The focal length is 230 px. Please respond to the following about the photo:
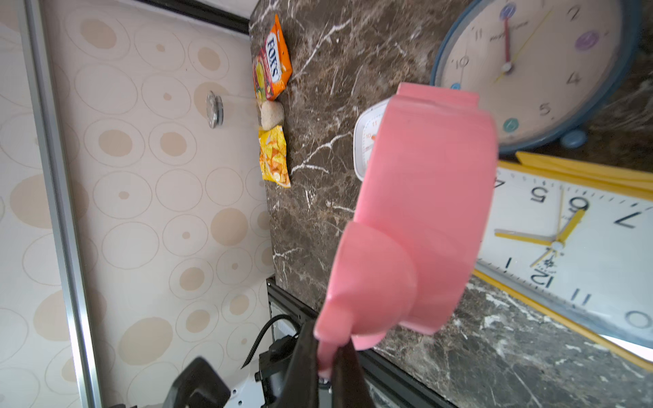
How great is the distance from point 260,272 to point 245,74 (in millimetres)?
576

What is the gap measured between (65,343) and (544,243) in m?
0.808

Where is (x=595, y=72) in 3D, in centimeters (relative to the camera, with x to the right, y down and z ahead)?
(17.6, -7.9, 14.9)

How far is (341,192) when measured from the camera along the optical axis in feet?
1.332

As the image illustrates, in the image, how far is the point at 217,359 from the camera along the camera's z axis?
0.656 metres

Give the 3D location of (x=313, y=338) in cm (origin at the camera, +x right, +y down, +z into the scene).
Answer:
(-0.4, 4.4, 7.9)

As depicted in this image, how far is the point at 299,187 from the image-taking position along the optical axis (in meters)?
0.514

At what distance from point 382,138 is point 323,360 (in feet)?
0.243

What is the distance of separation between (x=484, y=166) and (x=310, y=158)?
40.6cm

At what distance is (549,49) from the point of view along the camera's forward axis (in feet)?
0.536

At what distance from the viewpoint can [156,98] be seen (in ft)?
1.860

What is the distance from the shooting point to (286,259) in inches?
24.14

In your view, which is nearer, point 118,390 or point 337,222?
point 337,222

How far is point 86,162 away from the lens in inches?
19.38

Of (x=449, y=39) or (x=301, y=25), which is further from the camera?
(x=301, y=25)

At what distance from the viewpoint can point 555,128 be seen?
161mm

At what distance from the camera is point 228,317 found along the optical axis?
2.205 feet

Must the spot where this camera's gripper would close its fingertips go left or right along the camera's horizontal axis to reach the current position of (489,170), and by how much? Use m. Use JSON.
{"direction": "right", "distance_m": 0.055}

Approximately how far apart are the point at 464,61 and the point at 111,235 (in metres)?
0.710

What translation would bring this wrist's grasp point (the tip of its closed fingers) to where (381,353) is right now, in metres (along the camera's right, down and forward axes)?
(0.091, 0.180, 0.278)

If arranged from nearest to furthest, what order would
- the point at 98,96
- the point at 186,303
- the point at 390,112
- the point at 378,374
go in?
the point at 390,112 < the point at 378,374 < the point at 98,96 < the point at 186,303

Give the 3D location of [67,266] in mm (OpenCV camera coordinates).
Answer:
(-519, 121, 460)

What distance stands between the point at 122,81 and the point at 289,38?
15.85 inches

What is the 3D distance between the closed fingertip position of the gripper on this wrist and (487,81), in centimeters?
22.5

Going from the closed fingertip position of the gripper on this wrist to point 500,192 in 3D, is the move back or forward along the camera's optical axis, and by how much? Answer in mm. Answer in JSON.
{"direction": "forward", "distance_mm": 102}

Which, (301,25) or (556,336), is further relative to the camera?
(301,25)

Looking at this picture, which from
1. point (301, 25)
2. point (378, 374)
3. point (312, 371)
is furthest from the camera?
point (301, 25)
